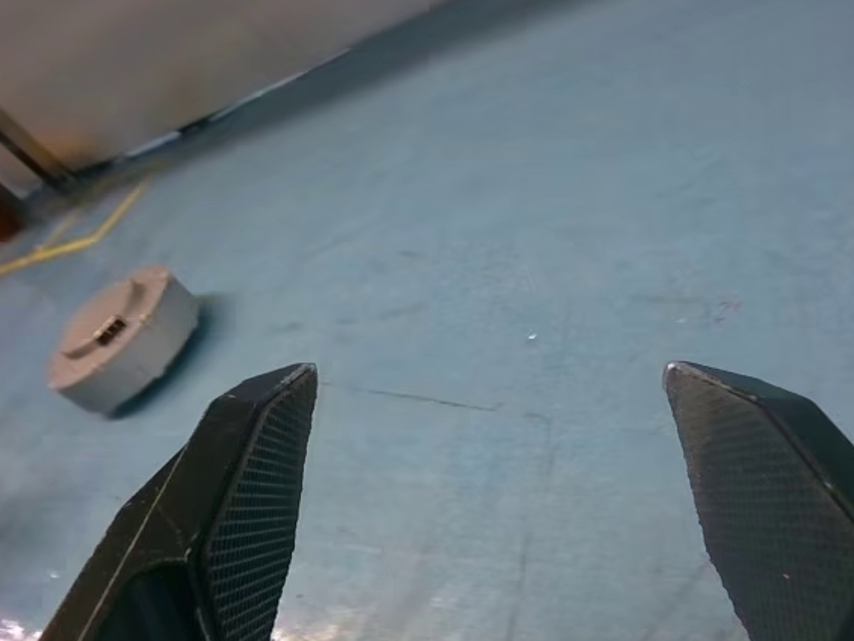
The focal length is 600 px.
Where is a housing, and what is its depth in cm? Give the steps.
Position in the image: (124, 337)
Opposite edges: (66, 397), (180, 282)
Apparent span = sqrt((180 - 66)^2 + (397 - 282)^2) = 162 px
Actual span: about 8.7 cm
Depth = focal length * actual span / apparent span = 600 * 8.7 / 162 = 32.2 cm
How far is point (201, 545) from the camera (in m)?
0.062
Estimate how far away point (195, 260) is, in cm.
44.8
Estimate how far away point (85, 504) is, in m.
0.304
